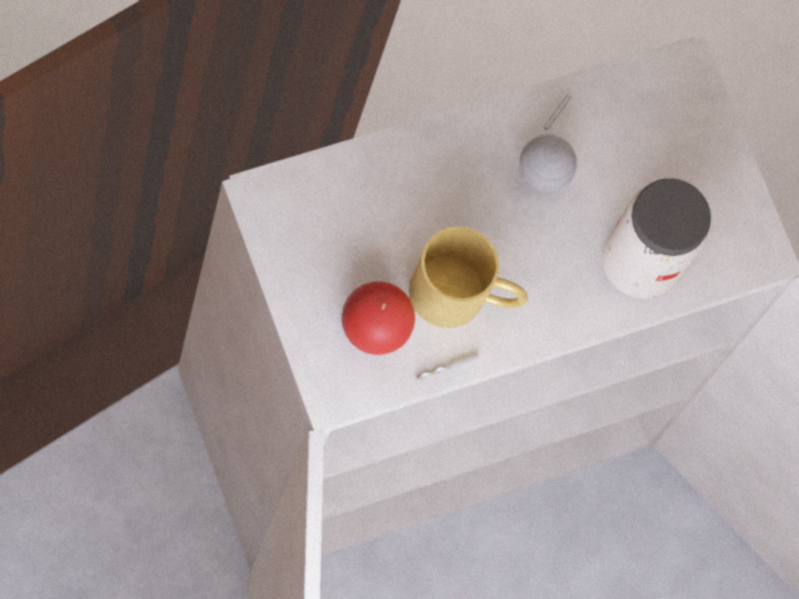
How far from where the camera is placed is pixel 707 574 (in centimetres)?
351.9

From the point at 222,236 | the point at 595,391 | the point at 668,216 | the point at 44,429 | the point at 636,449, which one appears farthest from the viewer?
the point at 44,429

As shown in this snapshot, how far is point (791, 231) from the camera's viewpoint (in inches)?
181.50

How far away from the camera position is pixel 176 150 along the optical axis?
388.2cm

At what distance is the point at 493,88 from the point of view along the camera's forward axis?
4.614 m

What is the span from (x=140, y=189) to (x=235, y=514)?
664 mm

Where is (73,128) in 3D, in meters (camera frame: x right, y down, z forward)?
(-0.387, -0.203, 3.532)

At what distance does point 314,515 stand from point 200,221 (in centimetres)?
152.0

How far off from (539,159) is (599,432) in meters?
0.720

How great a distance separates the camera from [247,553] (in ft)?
11.245

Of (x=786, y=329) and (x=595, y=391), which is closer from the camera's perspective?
(x=786, y=329)

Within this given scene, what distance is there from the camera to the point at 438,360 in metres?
2.866

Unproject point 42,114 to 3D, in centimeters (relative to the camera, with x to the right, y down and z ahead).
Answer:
(-41.0, -21.3, 341.6)

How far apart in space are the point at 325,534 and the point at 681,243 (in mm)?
820

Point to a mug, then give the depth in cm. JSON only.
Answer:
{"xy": [458, 279], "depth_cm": 289.0}

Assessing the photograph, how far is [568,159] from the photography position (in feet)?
9.490

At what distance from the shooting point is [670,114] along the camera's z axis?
2978mm

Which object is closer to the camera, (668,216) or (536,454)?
(668,216)
